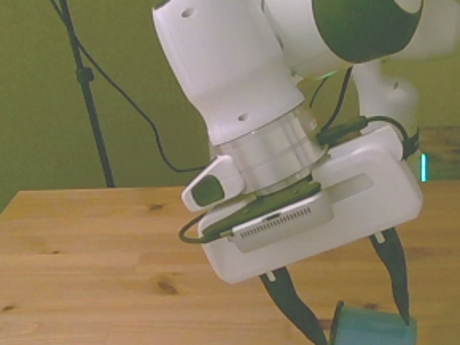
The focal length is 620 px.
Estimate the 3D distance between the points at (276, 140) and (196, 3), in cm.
11.7
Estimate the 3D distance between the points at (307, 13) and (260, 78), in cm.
6.6
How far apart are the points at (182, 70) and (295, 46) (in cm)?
9.7
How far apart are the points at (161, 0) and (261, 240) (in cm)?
21.4
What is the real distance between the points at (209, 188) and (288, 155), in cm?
7.9
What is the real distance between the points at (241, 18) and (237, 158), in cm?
10.7
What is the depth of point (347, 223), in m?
0.531
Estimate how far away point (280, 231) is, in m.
0.548
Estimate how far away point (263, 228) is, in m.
0.550
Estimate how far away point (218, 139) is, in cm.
50.4
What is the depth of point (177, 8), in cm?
46.5
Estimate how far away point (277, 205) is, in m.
0.541
